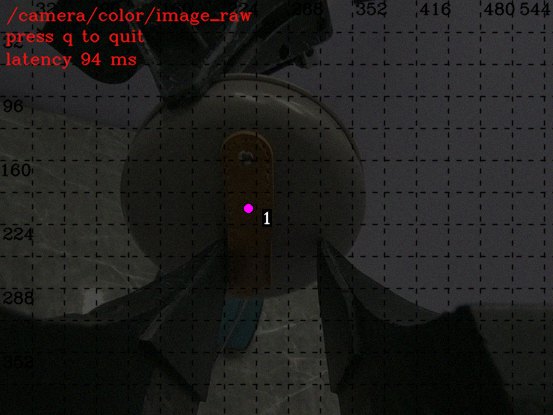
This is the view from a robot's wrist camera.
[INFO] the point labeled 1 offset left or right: Left 0.8 centimetres
